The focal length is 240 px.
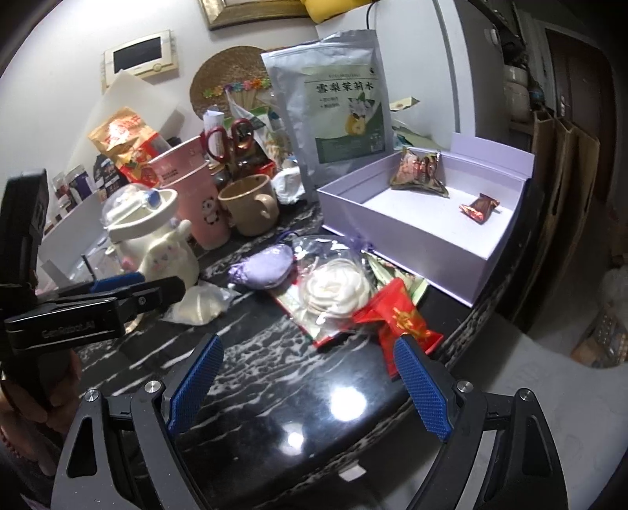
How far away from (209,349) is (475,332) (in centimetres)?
21.3

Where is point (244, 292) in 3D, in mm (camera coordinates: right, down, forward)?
(-76, 29, 278)

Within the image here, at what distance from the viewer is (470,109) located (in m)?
0.37

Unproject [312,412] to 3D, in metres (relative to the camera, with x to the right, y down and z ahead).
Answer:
(0.002, 0.110, 0.160)

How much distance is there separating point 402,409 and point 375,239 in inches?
6.96

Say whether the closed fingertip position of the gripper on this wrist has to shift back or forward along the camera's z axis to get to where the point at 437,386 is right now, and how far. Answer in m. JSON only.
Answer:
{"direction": "back", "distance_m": 0.059}

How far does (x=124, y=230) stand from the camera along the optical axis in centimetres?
20.3

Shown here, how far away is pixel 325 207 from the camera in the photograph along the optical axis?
30.3 centimetres

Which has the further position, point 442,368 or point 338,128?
point 338,128

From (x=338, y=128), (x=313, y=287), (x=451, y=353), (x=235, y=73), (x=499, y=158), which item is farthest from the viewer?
(x=235, y=73)

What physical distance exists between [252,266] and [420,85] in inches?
23.73

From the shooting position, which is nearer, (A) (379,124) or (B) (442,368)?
(B) (442,368)

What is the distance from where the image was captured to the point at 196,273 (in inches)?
11.86

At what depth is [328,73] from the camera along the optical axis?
0.892ft

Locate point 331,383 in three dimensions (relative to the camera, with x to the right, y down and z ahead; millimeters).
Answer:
(18, 91, 176)

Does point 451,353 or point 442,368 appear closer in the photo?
point 442,368

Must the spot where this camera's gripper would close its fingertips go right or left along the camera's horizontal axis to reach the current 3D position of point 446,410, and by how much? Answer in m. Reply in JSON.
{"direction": "right", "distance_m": 0.043}

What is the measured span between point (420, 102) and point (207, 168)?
0.55 m

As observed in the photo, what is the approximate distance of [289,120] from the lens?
311 millimetres

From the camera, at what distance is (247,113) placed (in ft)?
1.25

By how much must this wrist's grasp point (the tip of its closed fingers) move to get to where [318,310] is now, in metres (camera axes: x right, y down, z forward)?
(0.007, -0.001, 0.074)

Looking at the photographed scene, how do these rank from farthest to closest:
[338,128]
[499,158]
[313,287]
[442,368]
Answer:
[499,158], [338,128], [313,287], [442,368]

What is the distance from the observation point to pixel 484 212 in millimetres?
262

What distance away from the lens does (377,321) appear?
0.17 meters

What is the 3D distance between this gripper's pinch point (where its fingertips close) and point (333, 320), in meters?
0.07

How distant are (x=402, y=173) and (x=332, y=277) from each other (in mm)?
235

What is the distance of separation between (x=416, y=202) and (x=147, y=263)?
367 millimetres
